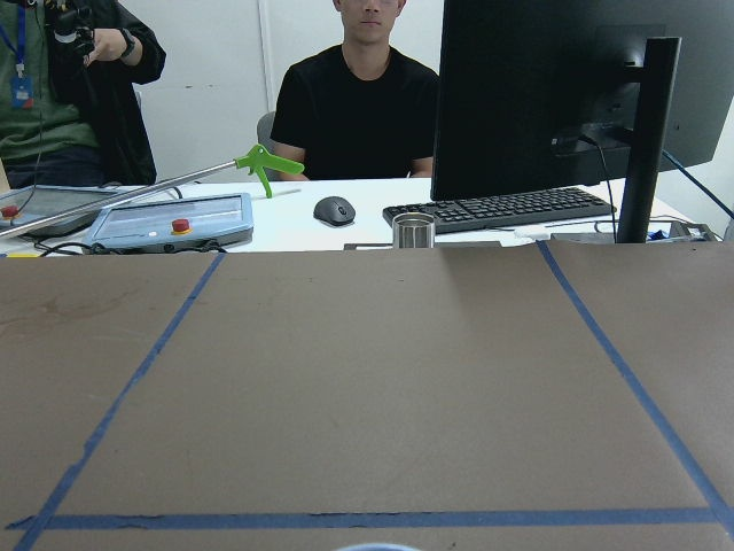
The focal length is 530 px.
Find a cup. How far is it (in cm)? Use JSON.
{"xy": [414, 229], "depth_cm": 69.2}
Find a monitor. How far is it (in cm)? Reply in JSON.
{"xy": [541, 74], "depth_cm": 67.7}
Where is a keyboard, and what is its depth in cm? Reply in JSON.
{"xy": [562, 203], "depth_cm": 106.0}
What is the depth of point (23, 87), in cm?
147.1
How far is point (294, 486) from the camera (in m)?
0.33
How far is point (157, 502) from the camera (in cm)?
32.4
